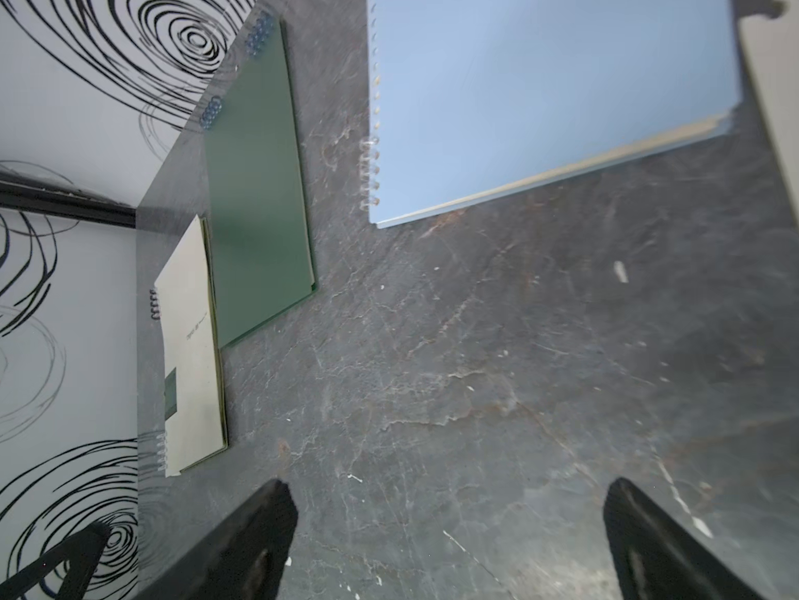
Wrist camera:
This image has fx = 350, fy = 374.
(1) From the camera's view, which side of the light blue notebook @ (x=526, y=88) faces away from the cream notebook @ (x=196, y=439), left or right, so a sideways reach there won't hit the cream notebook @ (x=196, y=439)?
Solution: right
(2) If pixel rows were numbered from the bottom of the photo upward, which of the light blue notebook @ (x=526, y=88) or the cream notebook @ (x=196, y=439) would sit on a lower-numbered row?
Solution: the cream notebook
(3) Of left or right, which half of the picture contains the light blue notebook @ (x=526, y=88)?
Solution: right
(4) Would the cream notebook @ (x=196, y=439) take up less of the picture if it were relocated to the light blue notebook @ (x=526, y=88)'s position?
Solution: no
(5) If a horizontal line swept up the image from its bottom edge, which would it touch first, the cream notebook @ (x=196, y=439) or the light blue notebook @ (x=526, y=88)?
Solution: the cream notebook
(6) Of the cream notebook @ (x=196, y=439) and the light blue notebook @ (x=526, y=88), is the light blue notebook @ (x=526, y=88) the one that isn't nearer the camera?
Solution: no
